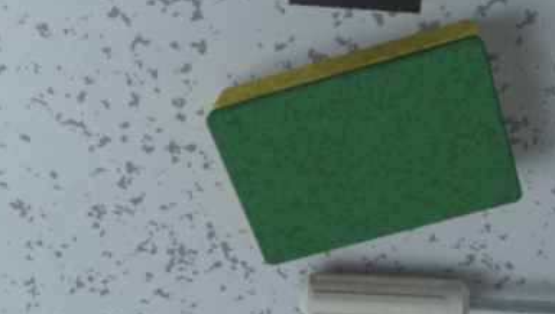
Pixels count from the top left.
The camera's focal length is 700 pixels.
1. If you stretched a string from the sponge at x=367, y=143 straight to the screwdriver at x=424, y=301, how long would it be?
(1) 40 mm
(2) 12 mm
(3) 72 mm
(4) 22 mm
3
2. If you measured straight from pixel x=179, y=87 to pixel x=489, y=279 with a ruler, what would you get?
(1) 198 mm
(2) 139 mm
2
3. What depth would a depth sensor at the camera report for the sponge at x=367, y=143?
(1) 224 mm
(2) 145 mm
1
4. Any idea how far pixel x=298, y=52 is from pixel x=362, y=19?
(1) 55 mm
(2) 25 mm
2
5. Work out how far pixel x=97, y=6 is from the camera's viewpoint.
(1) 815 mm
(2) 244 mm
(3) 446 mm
2
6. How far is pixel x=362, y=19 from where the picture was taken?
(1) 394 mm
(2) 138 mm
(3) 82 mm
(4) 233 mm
4
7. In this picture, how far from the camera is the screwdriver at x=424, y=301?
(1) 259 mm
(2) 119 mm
1
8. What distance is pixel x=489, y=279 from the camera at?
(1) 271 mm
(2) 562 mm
1
